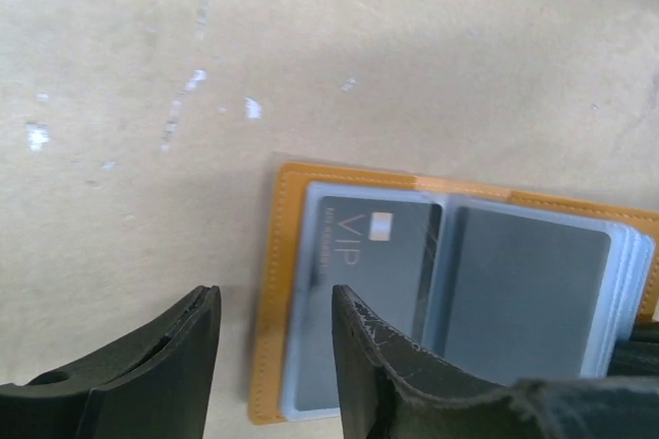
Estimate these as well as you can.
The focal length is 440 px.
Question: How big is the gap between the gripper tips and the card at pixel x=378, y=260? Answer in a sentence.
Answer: I'd put it at 4.9cm.

